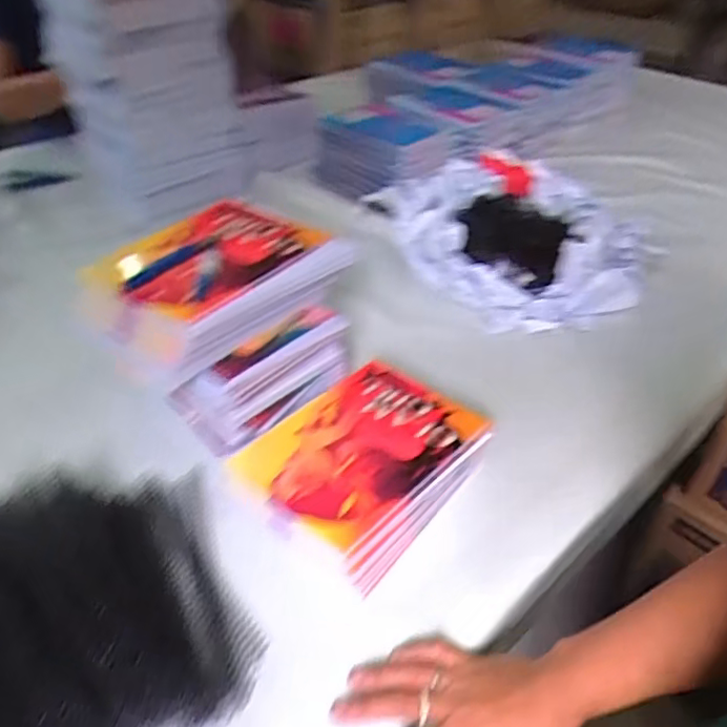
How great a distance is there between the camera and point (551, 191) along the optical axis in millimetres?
917

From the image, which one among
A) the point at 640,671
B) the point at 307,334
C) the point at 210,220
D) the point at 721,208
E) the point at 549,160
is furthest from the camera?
the point at 549,160

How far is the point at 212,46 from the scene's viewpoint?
3.327 ft

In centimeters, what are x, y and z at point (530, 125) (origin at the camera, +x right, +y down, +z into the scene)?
(31.5, -45.0, 119.6)

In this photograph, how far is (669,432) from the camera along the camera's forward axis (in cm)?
66.6

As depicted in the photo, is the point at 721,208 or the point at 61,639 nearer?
the point at 61,639

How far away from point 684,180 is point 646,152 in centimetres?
10.5

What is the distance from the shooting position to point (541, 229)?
888mm

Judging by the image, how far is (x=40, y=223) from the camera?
3.274 ft

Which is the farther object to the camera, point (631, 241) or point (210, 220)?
point (631, 241)

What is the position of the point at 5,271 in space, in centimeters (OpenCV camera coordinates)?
(-48.6, -12.5, 85.8)

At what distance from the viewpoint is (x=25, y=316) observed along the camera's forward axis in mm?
738

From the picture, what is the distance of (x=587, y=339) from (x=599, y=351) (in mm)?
20

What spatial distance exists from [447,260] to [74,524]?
528 millimetres

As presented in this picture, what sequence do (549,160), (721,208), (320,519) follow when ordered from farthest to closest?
(549,160)
(721,208)
(320,519)

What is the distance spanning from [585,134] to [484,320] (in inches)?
27.92

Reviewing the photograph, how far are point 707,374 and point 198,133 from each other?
0.89 metres

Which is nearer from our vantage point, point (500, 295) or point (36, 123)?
point (500, 295)

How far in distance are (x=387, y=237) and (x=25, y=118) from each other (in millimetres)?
874

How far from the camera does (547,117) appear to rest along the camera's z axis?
4.022ft

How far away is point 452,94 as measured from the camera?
1.22 metres

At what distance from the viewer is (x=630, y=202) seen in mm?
1097

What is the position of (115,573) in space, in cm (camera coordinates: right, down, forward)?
(-18.8, 15.9, 47.8)
